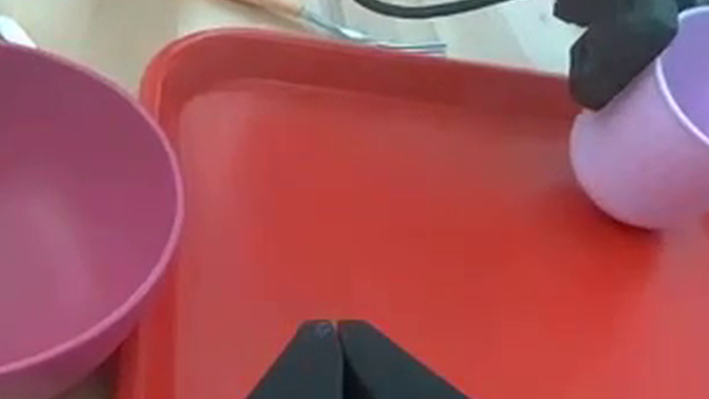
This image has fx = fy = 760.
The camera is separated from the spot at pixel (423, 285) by 356 mm.
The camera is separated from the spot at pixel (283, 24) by 481 mm.
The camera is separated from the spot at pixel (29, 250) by 284 mm.
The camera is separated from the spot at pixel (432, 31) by 525 mm.
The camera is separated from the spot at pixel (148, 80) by 372 mm.
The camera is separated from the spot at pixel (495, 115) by 473 mm.
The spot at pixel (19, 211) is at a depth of 290 mm.
